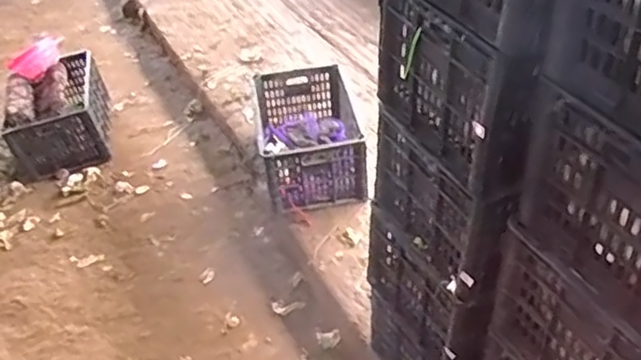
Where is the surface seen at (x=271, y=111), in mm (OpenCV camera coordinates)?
(-158, -221, 1998)

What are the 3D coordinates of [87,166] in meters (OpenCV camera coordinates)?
(-0.775, -0.045, 2.090)

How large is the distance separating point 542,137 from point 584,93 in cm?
9.7

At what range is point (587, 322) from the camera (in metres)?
0.793

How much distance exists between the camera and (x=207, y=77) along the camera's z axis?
239.0 cm

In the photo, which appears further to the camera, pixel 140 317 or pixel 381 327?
pixel 140 317

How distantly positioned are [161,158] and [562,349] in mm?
1600

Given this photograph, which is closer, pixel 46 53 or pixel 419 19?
pixel 419 19

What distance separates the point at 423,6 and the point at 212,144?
145.7 centimetres

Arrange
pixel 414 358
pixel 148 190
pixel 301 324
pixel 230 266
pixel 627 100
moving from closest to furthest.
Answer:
pixel 627 100 → pixel 414 358 → pixel 301 324 → pixel 230 266 → pixel 148 190

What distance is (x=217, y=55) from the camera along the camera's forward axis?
8.678 feet

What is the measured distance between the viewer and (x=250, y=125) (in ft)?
6.907

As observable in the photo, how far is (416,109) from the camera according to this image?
960mm

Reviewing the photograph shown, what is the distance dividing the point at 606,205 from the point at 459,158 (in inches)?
9.52

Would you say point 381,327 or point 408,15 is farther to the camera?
point 381,327

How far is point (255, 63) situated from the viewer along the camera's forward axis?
2.442 meters

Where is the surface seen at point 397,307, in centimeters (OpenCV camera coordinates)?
(16.6, 27.3, 132.3)

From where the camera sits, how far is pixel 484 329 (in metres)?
1.006

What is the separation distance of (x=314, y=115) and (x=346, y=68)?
36.2cm

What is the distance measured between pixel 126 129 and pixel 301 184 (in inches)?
31.63

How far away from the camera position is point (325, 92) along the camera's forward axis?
2054mm

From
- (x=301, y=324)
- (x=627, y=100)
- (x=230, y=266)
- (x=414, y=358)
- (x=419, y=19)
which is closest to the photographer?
(x=627, y=100)

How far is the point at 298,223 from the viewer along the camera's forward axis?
6.137 ft
